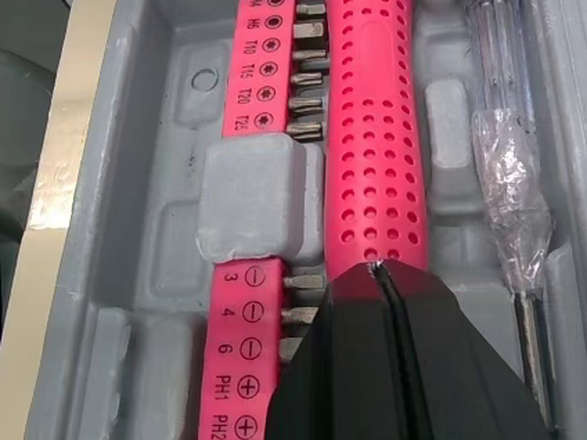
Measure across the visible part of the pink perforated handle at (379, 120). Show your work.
Physical size ≈ 2.1 cm
Opposite edges: (327, 120), (416, 120)
Apparent size = 416 − 327 = 89 px
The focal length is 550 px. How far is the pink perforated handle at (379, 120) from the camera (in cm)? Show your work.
Depth = focal length × physical size / apparent size = 550 × 2.1 / 89 = 13.0 cm
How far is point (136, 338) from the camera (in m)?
0.123
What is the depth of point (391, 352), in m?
0.068
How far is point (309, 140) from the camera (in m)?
0.136
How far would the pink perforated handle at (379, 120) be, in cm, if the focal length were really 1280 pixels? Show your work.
Depth = focal length × physical size / apparent size = 1280 × 2.1 / 89 = 30.2 cm
